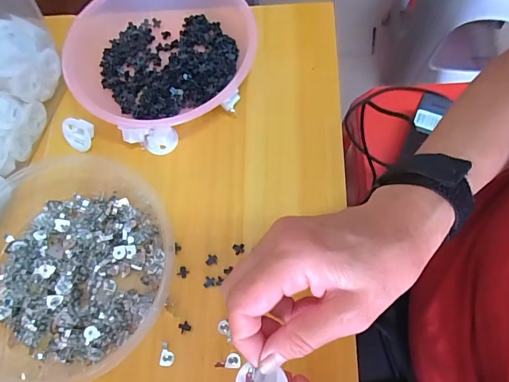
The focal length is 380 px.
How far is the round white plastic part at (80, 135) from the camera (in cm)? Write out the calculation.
Edges: (78, 118), (78, 152)
Actual size ≈ 3.3 cm
Size in pixels = 152 − 118 = 34 px
Depth = focal length × actual size / size in pixels = 380 × 3.3 / 34 = 36.9 cm
